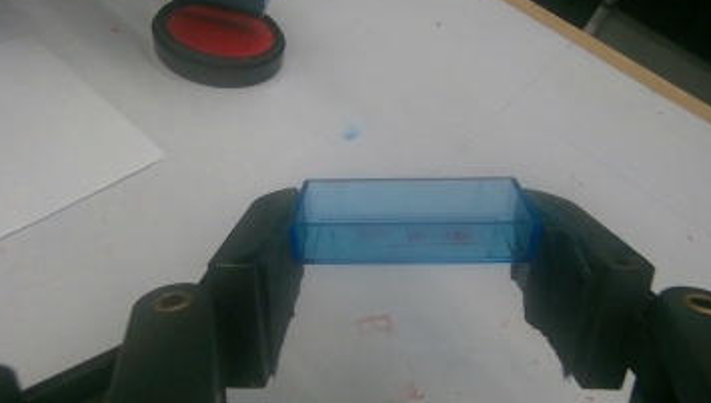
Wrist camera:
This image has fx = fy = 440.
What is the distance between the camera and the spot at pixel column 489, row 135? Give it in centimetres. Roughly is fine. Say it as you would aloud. Twenty-six centimetres
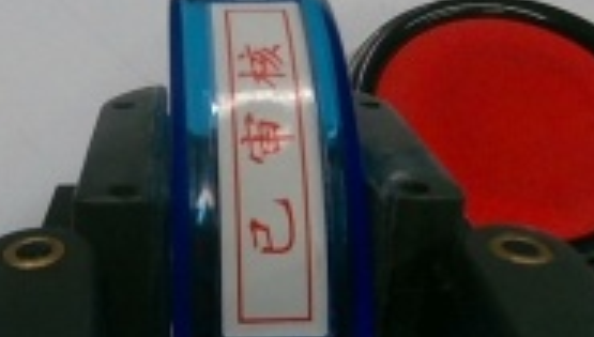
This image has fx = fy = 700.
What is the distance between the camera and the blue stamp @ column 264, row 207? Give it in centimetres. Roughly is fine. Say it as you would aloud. Nine centimetres
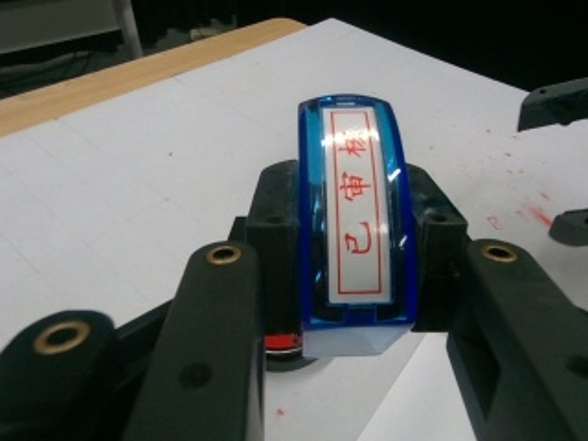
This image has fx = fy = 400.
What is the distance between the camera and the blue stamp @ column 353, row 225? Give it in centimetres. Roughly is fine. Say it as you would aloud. Nine centimetres
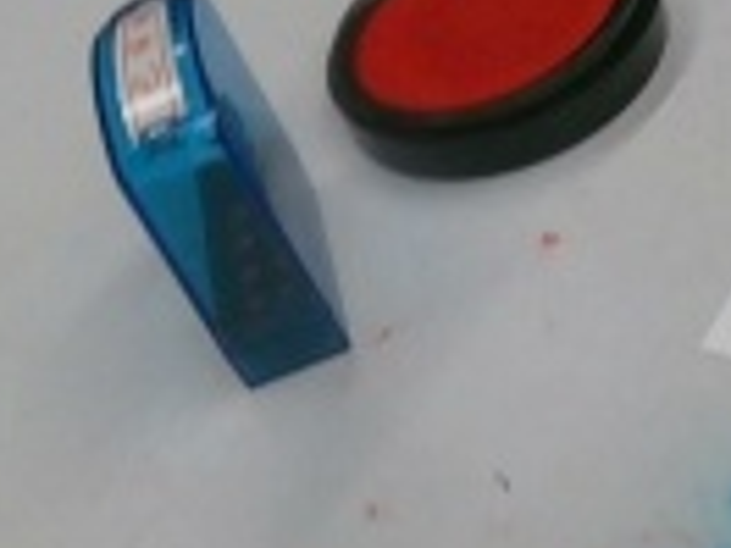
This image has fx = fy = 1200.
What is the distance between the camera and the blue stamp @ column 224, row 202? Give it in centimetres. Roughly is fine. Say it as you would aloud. Nineteen centimetres
